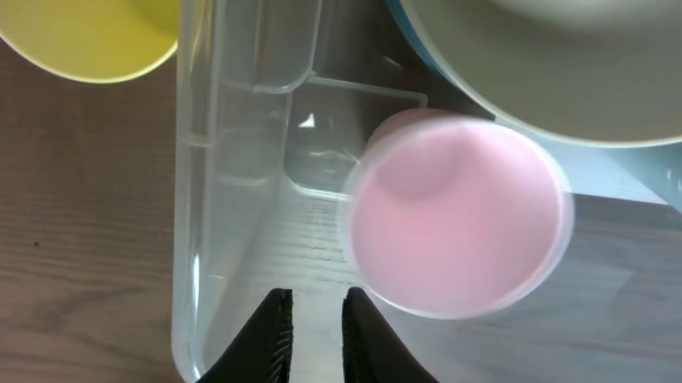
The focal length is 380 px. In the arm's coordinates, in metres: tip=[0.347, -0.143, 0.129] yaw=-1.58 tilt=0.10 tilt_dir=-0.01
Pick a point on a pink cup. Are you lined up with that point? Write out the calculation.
Pink cup: pixel (425, 194)
Going straight down, the gripper lands at: (307, 147)
Error right in the picture ≈ 0.064 m
Error up in the picture ≈ -0.018 m
Picture right, in the arm's axes = (cos(yaw), sin(yaw)) = (cos(-1.58), sin(-1.58)) = (-0.009, -1.000)
Picture up, in the arm's axes = (-sin(yaw), cos(yaw)) = (1.000, -0.009)
Move = error right × picture right + error up × picture up = 0.064 × (-0.009, -1.000) + (-0.018) × (1.000, -0.009) = (-0.019, -0.064) m
Goal = tip + move = (0.347, -0.143) + (-0.019, -0.064) = (0.328, -0.207) m
Length of the move = √((-0.019)² + (-0.064)²) = 0.067 m
Lined up (within 0.02 m)? 0.067 ≥ 0.02, so no
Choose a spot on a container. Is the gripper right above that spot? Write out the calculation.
Container: pixel (307, 69)
Going straight down, the gripper lands at: (307, 147)
Error right in the picture ≈ 0.000 m
Error up in the picture ≈ 0.045 m
Picture right, in the arm's axes = (cos(yaw), sin(yaw)) = (cos(-1.58), sin(-1.58)) = (-0.009, -1.000)
Picture up, in the arm's axes = (-sin(yaw), cos(yaw)) = (1.000, -0.009)
Move = error right × picture right + error up × picture up = 0.000 × (-0.009, -1.000) + 0.045 × (1.000, -0.009) = (0.045, 0.000) m
Goal = tip + move = (0.347, -0.143) + (0.045, 0.000) = (0.392, -0.143) m
Length of the move = √(0.045² + 0.000²) = 0.045 m
Lined up (within 0.02 m)? 0.045 ≥ 0.02, so no
